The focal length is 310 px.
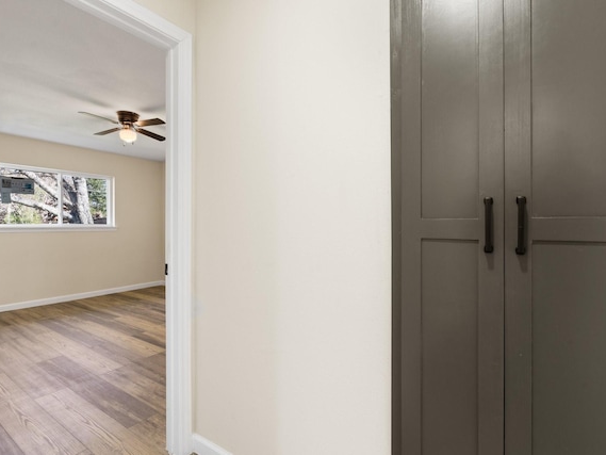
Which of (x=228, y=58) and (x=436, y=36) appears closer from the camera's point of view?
(x=436, y=36)

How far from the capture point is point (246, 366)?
146 cm

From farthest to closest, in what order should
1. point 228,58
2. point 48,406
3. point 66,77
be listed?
point 66,77
point 48,406
point 228,58

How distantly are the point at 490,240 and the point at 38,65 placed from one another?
10.8 ft

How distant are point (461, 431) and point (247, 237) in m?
1.06

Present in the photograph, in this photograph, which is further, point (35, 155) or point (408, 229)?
point (35, 155)

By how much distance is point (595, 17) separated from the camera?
0.78 m

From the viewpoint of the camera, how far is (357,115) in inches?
44.6

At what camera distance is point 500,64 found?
0.88 meters

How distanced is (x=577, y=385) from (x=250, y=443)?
129 cm

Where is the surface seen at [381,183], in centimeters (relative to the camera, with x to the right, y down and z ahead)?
(28, -15, 109)

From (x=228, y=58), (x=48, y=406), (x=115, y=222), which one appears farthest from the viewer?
(x=115, y=222)

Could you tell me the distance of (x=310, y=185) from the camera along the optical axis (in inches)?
49.3

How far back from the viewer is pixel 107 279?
5.41m

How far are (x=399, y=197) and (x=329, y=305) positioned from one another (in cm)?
49

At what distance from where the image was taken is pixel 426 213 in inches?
39.1

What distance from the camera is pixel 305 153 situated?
4.14ft

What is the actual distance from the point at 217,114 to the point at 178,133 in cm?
23

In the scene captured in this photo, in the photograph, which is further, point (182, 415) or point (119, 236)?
point (119, 236)

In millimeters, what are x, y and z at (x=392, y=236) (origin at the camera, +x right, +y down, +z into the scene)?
(305, 29, 1059)

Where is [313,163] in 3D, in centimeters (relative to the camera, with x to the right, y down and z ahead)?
(4, -25, 124)

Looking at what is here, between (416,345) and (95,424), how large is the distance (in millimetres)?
2047

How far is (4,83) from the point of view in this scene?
8.96 ft
